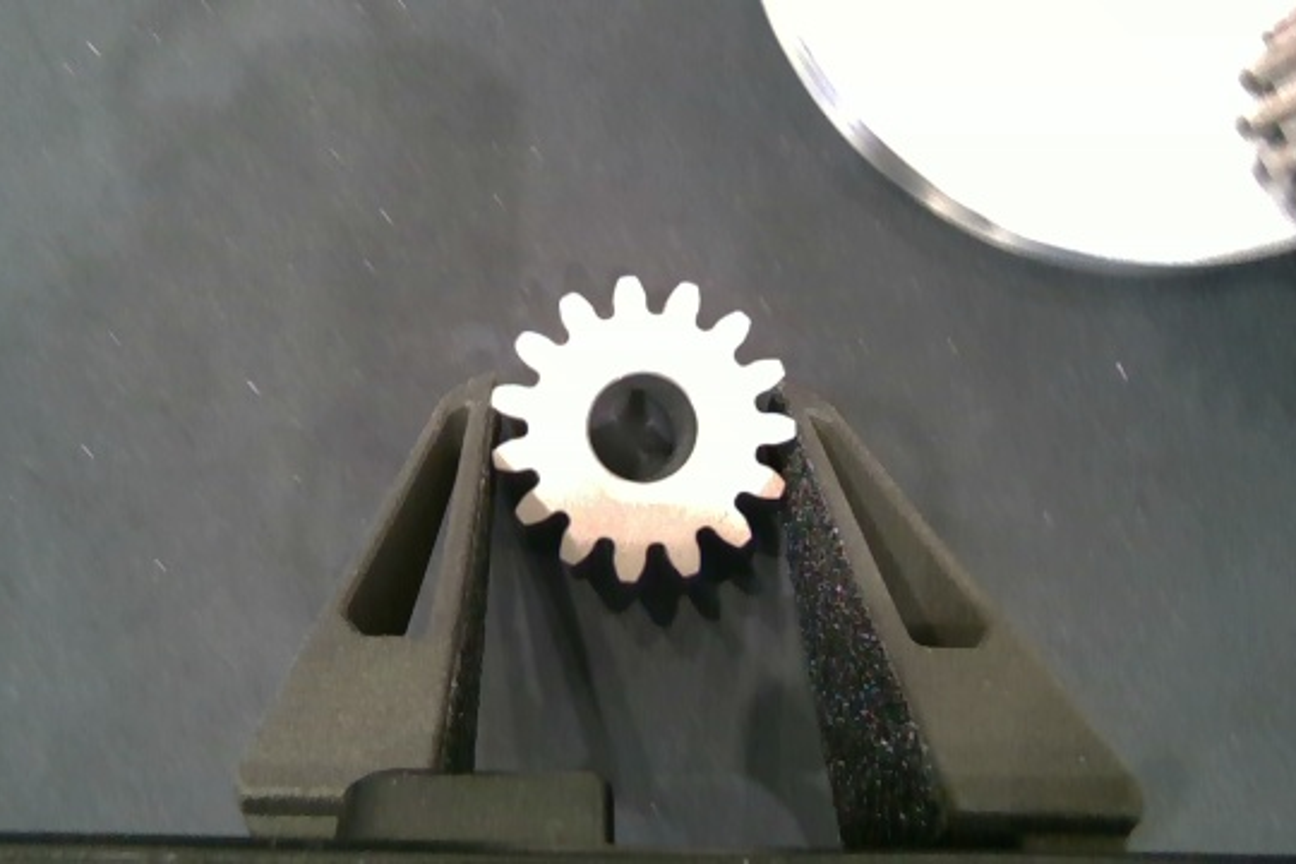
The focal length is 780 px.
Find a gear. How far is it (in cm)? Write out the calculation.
Location: (639, 358)
Opposite edges: (643, 291), (643, 567)
Size in the image = 567 − 291 = 276 px
Actual size ≈ 3.9 cm
Depth = focal length × actual size ÷ size in the image = 780 × 3.9 ÷ 276 = 11.0 cm
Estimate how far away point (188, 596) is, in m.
0.13
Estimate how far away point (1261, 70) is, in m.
0.13
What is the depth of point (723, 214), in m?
0.14
